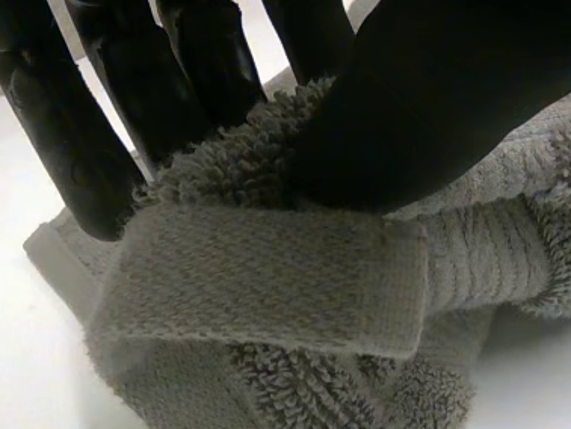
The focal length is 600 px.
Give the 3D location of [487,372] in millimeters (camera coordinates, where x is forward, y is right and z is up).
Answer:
(182, 62, -49)

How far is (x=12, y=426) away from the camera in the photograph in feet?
0.735

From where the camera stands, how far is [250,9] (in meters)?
0.615

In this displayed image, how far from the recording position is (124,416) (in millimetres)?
210

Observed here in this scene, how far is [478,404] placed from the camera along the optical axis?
0.174 meters

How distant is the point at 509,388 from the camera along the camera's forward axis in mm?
176

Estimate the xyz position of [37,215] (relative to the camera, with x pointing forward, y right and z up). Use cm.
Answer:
(36.6, -15.5, -0.1)

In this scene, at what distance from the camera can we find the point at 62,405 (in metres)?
0.224

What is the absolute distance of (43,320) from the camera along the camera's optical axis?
274 mm

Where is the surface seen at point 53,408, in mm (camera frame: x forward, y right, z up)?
(225, -90, -75)

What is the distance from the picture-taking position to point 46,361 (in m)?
0.249

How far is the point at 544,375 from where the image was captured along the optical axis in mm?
176
